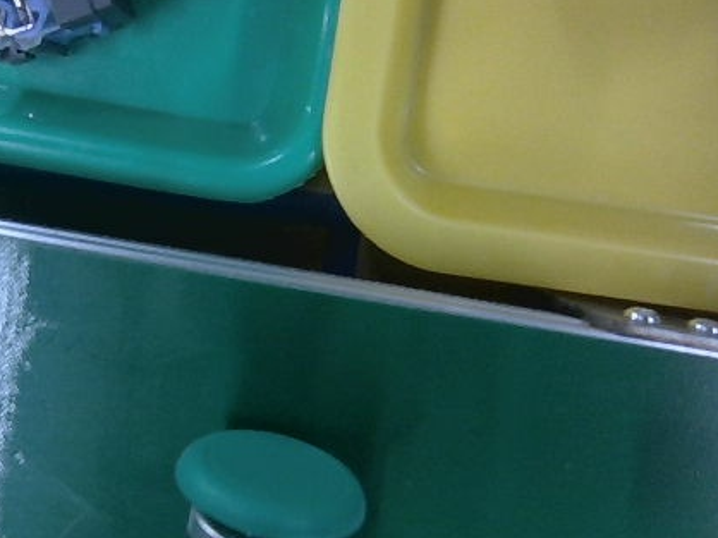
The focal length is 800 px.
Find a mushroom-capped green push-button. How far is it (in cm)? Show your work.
Position in the image: (272, 487)
Endpoints: (176, 464), (366, 512)
Apparent span = √((366 − 176)² + (512 − 464)²) = 196 px
Physical span ≈ 4.1 cm
Distance from the camera = focal length × physical span ÷ apparent span = 800 × 4.1 ÷ 196 = 16.7 cm
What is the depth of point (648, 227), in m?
0.220
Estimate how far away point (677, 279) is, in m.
0.207
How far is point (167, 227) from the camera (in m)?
0.236
